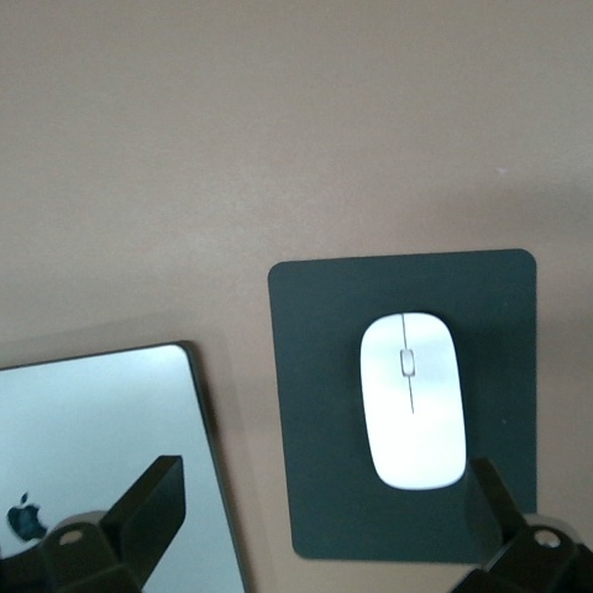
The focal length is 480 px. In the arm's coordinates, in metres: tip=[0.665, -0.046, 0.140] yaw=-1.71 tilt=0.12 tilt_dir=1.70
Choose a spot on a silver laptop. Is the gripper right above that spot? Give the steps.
Silver laptop: pixel (56, 437)
Spot straight below the gripper: (362, 382)
Offset right in the picture ≈ -0.215 m
Offset up in the picture ≈ -0.048 m
Picture right, in the arm's axes = (cos(yaw), sin(yaw)) = (cos(-1.71), sin(-1.71)) = (-0.139, -0.990)
Picture up, in the arm's axes = (-sin(yaw), cos(yaw)) = (0.990, -0.139)
Move = offset right × picture right + offset up × picture up = -0.215 × (-0.139, -0.990) + (-0.048) × (0.990, -0.139) = (-0.018, 0.220) m
Target = tip + move = (0.665, -0.046) + (-0.018, 0.220) = (0.647, 0.174) m
Distance to move = √((-0.018)² + 0.220²) = 0.221 m
Lined up (within 0.02 m)? 0.221 ≥ 0.02, so no
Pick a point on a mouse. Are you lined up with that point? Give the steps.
Mouse: pixel (413, 402)
Spot straight below the gripper: (362, 382)
Offset right in the picture ≈ 0.030 m
Offset up in the picture ≈ -0.012 m
Picture right, in the arm's axes = (cos(yaw), sin(yaw)) = (cos(-1.71), sin(-1.71)) = (-0.139, -0.990)
Picture up, in the arm's axes = (-sin(yaw), cos(yaw)) = (0.990, -0.139)
Move = offset right × picture right + offset up × picture up = 0.030 × (-0.139, -0.990) + (-0.012) × (0.990, -0.139) = (-0.016, -0.028) m
Target = tip + move = (0.665, -0.046) + (-0.016, -0.028) = (0.649, -0.074) m
Distance to move = √((-0.016)² + (-0.028)²) = 0.032 m
Lined up (within 0.02 m)? 0.032 ≥ 0.02, so no
